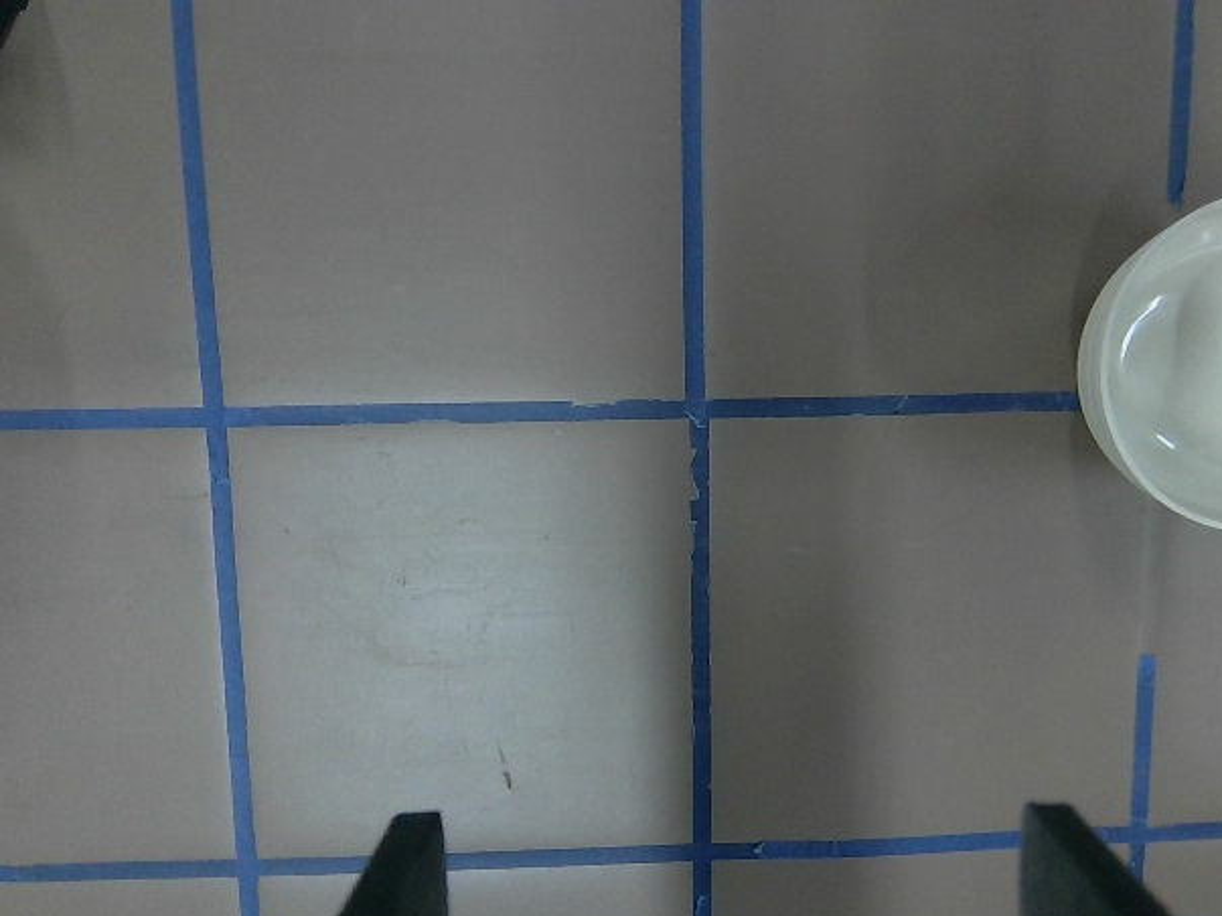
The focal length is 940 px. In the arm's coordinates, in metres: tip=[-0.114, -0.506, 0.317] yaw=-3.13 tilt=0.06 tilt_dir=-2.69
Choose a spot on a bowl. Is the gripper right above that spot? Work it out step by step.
Bowl: pixel (1186, 363)
Where the gripper would land: (651, 547)
Gap right in the image ≈ 0.272 m
Gap up in the image ≈ 0.089 m
Image right, in the arm's axes = (cos(yaw), sin(yaw)) = (cos(-3.13), sin(-3.13)) = (-1.000, -0.012)
Image up, in the arm's axes = (-sin(yaw), cos(yaw)) = (0.012, -1.000)
Move = gap right × image right + gap up × image up = 0.272 × (-1.000, -0.012) + 0.089 × (0.012, -1.000) = (-0.271, -0.092) m
New position = tip + move = (-0.114, -0.506) + (-0.271, -0.092) = (-0.385, -0.598) m
Length of the move = √((-0.271)² + (-0.092)²) = 0.286 m
Lined up (within 0.02 m)? 0.286 ≥ 0.02, so no
